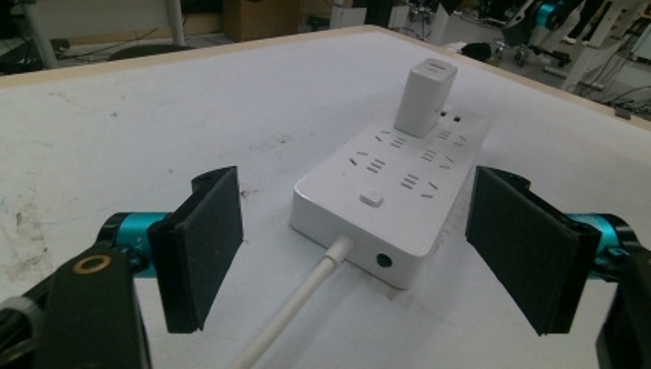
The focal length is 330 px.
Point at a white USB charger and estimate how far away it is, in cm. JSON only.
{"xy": [424, 96], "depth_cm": 25.3}
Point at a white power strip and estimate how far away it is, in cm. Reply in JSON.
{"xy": [395, 203], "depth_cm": 20.2}
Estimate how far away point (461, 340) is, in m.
0.170
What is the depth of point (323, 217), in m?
0.193
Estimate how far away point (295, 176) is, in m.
0.258
